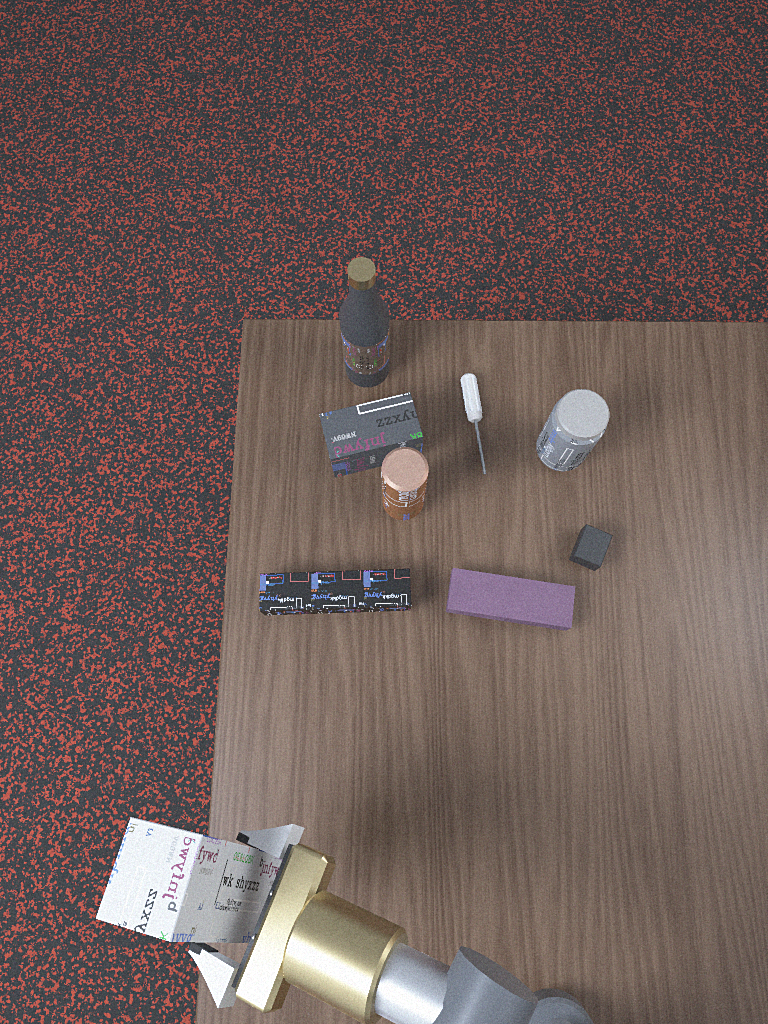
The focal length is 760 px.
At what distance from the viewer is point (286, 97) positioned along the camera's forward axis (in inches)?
81.14

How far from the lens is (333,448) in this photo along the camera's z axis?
0.92 meters

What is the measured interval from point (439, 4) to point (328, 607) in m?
2.00

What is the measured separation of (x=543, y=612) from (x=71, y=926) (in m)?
1.24

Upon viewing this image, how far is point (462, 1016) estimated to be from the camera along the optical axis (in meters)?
0.53

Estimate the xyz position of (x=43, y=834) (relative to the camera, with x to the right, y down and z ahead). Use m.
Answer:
(-0.704, 0.667, 1.562)

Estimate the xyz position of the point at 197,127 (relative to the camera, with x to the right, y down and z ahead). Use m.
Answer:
(-0.503, -1.037, 2.036)

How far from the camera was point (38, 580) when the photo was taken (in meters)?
1.71

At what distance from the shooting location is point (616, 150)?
2.01 m

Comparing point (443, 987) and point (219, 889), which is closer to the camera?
point (443, 987)

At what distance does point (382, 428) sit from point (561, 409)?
0.21 m

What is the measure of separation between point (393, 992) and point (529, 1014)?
9.8 cm

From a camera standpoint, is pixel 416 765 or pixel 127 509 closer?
pixel 416 765

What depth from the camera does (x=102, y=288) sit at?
1.91m

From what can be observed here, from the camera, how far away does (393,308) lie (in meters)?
1.89

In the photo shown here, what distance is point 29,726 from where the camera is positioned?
5.316 feet
